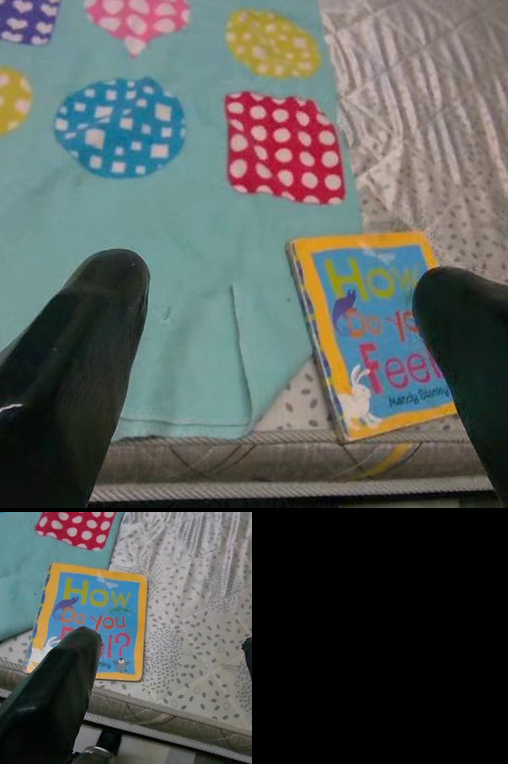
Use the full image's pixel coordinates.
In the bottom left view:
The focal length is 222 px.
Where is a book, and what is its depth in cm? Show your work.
Position in the image: (91, 619)
Opposite edges: (36, 617), (145, 627)
Span in the image = √((145 − 36)² + (627 − 617)²) = 109 px
Actual span ≈ 17.3 cm
Depth = focal length × actual span ÷ span in the image = 222 × 17.3 ÷ 109 = 35.2 cm
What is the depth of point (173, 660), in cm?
36.4
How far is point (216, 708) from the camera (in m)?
0.348
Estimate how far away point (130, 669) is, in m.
0.346
